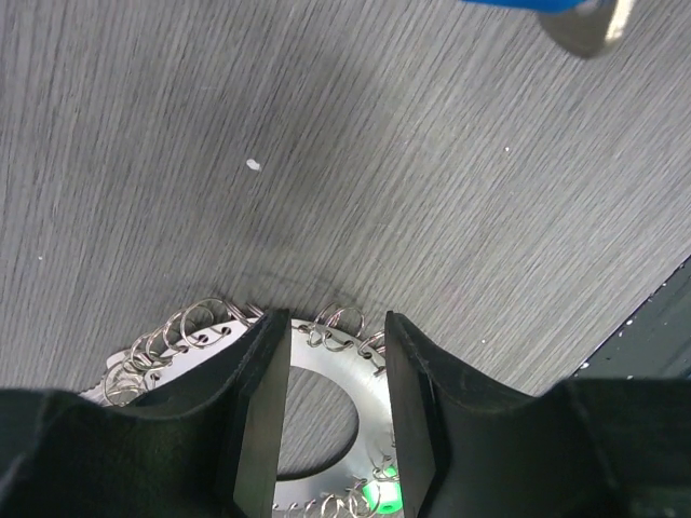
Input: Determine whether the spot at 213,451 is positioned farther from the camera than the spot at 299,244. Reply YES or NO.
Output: NO
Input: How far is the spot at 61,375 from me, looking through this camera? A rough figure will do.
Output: I'd estimate 0.20 m.
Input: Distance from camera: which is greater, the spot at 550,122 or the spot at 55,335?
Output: That's the spot at 55,335.
